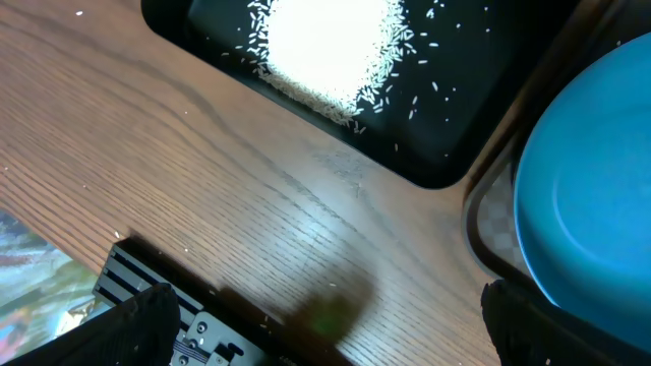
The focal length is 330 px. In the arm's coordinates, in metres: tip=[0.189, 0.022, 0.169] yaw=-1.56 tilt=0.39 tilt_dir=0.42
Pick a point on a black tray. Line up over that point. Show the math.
Black tray: at (447, 153)
Spot straight below the gripper: (362, 203)
Gap right in the image ≈ 0.063 m
Gap up in the image ≈ 0.043 m
Image right, in the arm's axes = (cos(yaw), sin(yaw)) = (cos(-1.56), sin(-1.56)) = (0.011, -1.000)
Image up, in the arm's axes = (-sin(yaw), cos(yaw)) = (1.000, 0.011)
Move = gap right × image right + gap up × image up = 0.063 × (0.011, -1.000) + 0.043 × (1.000, 0.011) = (0.044, -0.063) m
Goal = tip + move = (0.189, 0.022) + (0.044, -0.063) = (0.233, -0.041) m
Length of the move = √(0.044² + (-0.063)²) = 0.077 m
Lined up before moving (within 0.02 m)? 0.077 ≥ 0.02, so no
